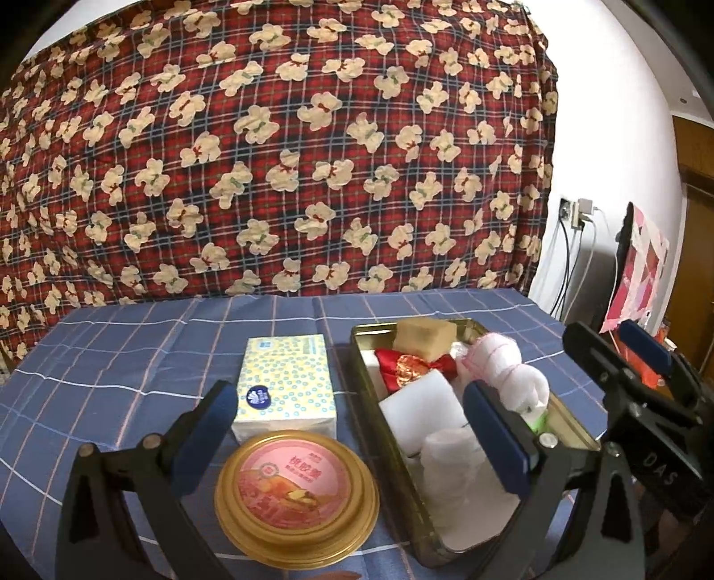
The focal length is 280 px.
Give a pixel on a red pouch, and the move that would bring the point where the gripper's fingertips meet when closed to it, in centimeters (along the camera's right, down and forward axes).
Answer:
[408,367], offset (6.4, 3.2, 15.1)

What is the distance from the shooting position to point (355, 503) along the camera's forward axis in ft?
0.47

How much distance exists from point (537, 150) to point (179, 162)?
797 mm

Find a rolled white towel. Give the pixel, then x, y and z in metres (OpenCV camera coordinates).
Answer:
(509, 374), at (0.154, 0.067, 0.224)

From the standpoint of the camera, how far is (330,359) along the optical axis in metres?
0.37

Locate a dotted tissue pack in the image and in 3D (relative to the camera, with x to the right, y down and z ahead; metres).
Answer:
[285,388], at (-0.058, 0.075, 0.235)

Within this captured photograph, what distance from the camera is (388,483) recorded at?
0.20m

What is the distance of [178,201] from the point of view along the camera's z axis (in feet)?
1.28

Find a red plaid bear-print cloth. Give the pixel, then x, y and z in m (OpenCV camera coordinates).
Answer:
[285,156], at (-0.109, -0.256, 0.411)

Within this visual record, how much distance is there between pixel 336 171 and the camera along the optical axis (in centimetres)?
45.2

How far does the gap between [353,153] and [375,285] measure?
0.926ft

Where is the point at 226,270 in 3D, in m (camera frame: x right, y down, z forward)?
(-0.236, -0.067, 0.484)

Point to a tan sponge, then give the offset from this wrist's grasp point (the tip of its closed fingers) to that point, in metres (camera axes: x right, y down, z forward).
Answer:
(424, 335), offset (0.086, -0.001, 0.171)

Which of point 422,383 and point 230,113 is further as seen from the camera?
point 230,113

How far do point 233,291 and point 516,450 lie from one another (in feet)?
1.79

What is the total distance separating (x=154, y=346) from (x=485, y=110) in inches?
31.71

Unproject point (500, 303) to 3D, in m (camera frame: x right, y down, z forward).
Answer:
(0.360, -0.004, 0.577)

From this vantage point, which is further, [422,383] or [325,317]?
[325,317]

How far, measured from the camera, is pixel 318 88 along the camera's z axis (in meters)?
0.36

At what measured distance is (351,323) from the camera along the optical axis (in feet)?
1.52

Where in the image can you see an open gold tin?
(370, 401)

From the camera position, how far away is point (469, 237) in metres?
0.58

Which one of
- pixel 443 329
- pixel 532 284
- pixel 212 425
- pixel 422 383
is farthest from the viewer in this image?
pixel 532 284
